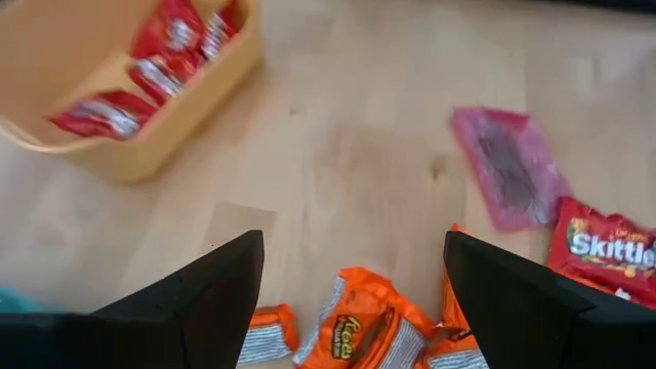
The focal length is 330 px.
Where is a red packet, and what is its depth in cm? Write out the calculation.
Pixel: (523, 182)
Edge pixels: (489, 108), (540, 224)
Apparent span = √((540 − 489)² + (224 − 108)²) = 127 px
Actual span ≈ 10.5 cm
Depth = focal length × actual span ÷ apparent span = 330 × 10.5 ÷ 127 = 27.3 cm
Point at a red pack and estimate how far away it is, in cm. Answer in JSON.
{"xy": [602, 254], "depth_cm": 22.5}
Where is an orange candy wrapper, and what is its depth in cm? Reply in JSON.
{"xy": [272, 336], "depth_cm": 20.5}
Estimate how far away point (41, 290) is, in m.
0.234
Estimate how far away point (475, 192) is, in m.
0.259
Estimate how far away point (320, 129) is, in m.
0.286
